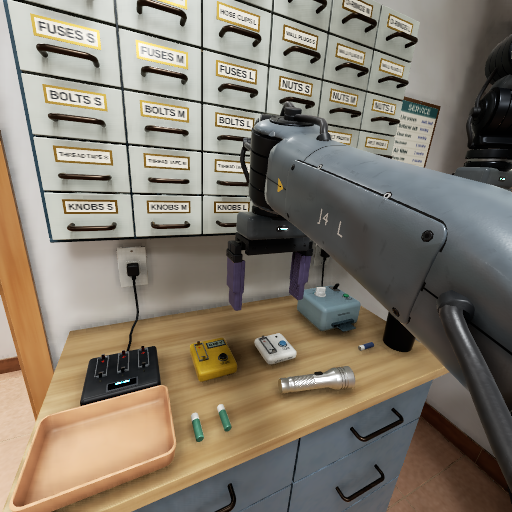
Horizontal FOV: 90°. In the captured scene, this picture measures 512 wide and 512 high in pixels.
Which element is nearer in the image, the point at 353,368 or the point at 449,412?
the point at 353,368

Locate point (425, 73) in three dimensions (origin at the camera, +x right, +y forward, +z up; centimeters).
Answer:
(61.5, 92.5, 66.2)

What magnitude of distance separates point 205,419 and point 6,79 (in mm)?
766

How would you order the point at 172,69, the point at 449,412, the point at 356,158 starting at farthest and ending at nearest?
the point at 449,412 → the point at 172,69 → the point at 356,158

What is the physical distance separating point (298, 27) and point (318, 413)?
30.80 inches

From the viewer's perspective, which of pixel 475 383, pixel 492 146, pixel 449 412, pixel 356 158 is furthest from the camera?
pixel 449 412

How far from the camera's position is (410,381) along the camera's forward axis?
602 millimetres

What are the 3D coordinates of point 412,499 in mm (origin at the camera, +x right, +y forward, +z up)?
(679, 1107, -1057)

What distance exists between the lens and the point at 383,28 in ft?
1.98

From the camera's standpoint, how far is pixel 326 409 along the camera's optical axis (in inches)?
20.21

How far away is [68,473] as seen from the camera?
0.38 m

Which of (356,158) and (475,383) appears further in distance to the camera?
(356,158)

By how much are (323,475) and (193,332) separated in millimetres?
473

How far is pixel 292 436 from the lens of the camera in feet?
1.55

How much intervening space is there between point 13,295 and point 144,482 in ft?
1.75

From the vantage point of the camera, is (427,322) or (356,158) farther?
(356,158)

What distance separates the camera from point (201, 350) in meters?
0.61

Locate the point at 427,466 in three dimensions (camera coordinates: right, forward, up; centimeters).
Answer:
(83.4, 124.0, -102.3)

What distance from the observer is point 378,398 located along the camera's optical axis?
562 millimetres

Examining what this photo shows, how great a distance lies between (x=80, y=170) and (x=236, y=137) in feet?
0.95

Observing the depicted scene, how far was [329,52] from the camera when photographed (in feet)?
1.86

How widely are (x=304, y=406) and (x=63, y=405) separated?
465mm

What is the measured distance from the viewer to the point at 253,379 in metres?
0.57
